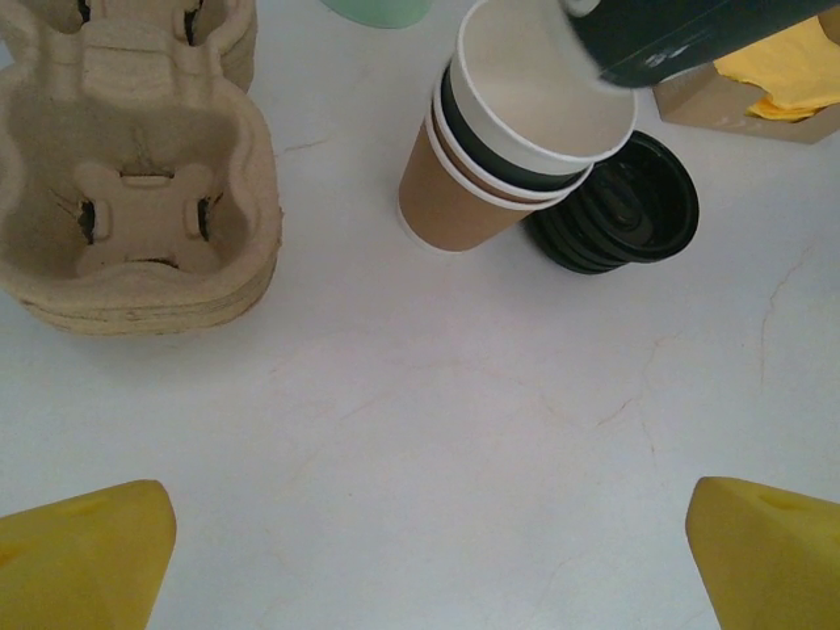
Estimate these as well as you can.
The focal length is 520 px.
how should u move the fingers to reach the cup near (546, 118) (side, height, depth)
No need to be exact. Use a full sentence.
From the current fingertip position, the cup near (546, 118) is reached by moving 53 millimeters right, 51 millimeters up and 175 millimeters forward.

